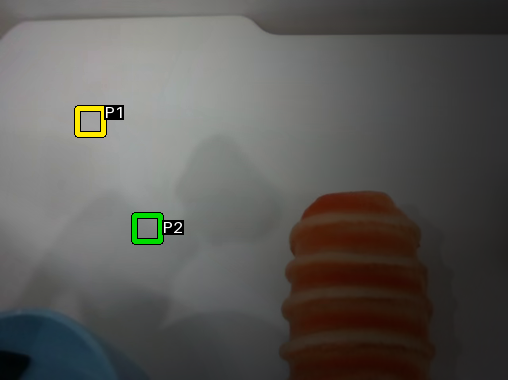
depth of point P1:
0.459 m
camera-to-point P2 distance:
0.351 m
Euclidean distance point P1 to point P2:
0.163 m
